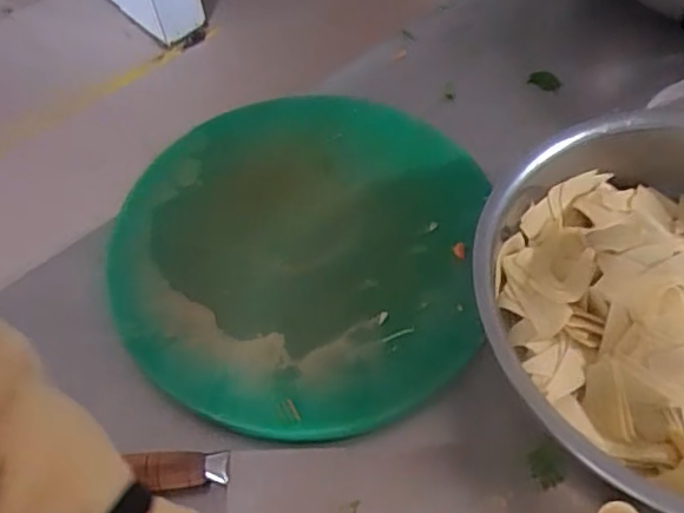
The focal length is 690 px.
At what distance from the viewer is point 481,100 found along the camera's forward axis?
90.3 centimetres

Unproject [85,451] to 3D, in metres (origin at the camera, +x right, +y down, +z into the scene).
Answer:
(-0.135, 0.102, 0.357)

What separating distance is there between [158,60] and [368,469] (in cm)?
168.6

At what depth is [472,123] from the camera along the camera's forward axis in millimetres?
912

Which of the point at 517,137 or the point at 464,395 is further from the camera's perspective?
the point at 517,137

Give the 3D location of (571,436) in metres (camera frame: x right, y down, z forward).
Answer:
(0.171, 0.135, 0.525)

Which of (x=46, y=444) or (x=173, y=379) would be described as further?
(x=173, y=379)

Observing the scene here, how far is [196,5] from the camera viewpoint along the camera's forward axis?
2031 millimetres

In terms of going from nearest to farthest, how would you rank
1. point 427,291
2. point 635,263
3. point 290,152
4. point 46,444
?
point 46,444 < point 635,263 < point 427,291 < point 290,152

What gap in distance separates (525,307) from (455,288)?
0.07m

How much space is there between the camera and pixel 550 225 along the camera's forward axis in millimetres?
701

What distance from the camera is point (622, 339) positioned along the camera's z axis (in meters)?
0.60

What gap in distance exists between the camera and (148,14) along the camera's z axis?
7.100ft

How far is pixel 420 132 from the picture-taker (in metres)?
0.80

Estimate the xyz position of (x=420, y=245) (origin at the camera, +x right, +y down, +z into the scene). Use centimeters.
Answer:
(8.0, -1.1, 71.2)

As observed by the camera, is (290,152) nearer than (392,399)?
No

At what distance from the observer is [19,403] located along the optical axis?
344mm

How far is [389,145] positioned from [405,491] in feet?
1.25

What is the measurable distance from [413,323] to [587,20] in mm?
558

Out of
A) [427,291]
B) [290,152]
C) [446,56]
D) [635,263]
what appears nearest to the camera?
[635,263]

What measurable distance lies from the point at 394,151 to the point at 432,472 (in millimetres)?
356

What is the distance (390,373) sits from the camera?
0.64 meters

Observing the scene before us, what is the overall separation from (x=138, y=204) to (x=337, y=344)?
0.28 m
